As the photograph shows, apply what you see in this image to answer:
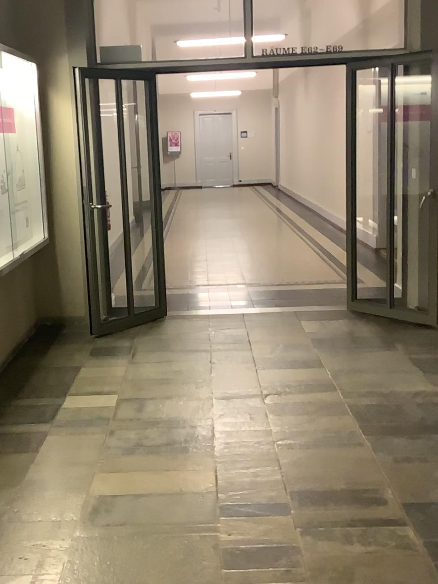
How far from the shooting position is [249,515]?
2983 millimetres

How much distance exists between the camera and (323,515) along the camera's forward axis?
2966 millimetres

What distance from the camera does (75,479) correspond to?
10.9 feet

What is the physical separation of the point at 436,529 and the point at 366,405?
49.6 inches

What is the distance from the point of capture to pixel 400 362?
4.78 m

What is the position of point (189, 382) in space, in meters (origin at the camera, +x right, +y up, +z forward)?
(-0.19, -0.57, 4.55)

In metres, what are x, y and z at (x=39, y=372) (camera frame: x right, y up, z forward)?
(-1.23, -0.55, 4.82)

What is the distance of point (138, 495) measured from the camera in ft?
10.4

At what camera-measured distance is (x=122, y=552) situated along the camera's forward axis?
275 centimetres

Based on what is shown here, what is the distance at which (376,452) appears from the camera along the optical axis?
351 cm

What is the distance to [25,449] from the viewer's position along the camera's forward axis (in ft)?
11.9

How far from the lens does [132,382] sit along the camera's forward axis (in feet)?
15.0

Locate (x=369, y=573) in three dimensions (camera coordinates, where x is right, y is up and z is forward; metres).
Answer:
(0.53, -0.99, 2.60)
